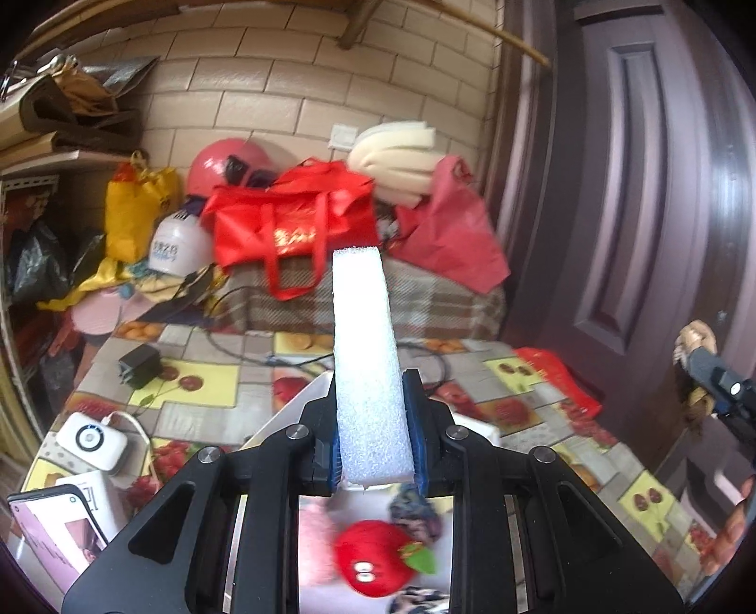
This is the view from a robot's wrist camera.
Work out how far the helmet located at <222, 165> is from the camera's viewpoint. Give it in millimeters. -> approximately 559 mm
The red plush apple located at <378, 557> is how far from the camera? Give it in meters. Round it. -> approximately 0.15 m
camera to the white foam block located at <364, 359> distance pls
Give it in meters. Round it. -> approximately 0.09 m
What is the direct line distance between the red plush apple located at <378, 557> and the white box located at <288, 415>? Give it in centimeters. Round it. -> approximately 19 cm
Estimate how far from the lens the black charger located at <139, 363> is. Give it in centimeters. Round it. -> approximately 29 cm
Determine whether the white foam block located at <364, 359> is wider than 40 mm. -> no
